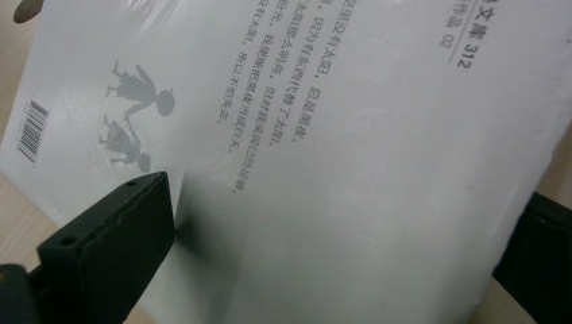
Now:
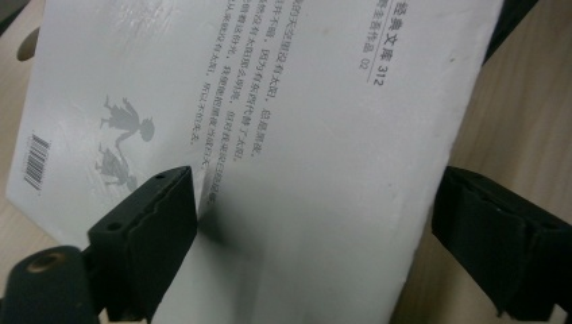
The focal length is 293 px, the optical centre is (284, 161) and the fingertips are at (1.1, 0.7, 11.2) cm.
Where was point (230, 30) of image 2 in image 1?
out of view
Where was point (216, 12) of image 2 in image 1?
out of view
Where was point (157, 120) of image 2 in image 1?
[178, 93]
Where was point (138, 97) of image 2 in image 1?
[155, 65]
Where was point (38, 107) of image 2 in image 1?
[39, 71]
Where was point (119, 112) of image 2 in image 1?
[130, 80]
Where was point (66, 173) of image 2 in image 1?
[65, 145]
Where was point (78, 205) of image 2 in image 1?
[75, 181]
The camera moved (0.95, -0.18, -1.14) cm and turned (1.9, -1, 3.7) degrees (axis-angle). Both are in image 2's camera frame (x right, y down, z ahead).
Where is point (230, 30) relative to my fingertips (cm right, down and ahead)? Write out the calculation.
Same point in image 1: out of view, so can't triangulate
Depth by eye ≈ 10.6 cm
Right of the camera = (x − centre x) × depth / focal length = (230 − 284) × 10.6 / 293 = -2.0 cm
Down from the camera = (y − centre y) × depth / focal length = (30 − 161) × 10.6 / 293 = -4.7 cm
Offset = (right, down, depth) − fingertips = (-2.0, -4.7, 10.6) − (1.1, 0.7, 11.2) = (-3.1, -5.4, -0.6) cm
Between the fingers? no
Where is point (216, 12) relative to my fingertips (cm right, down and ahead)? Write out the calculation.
Same point in image 1: out of view, so can't triangulate
Depth by eye ≈ 11.0 cm
Right of the camera = (x − centre x) × depth / focal length = (216 − 284) × 11.0 / 293 = -2.6 cm
Down from the camera = (y − centre y) × depth / focal length = (12 − 161) × 11.0 / 293 = -5.6 cm
Offset = (right, down, depth) − fingertips = (-2.6, -5.6, 11.0) − (1.1, 0.7, 11.2) = (-3.7, -6.3, -0.2) cm
Between the fingers? no
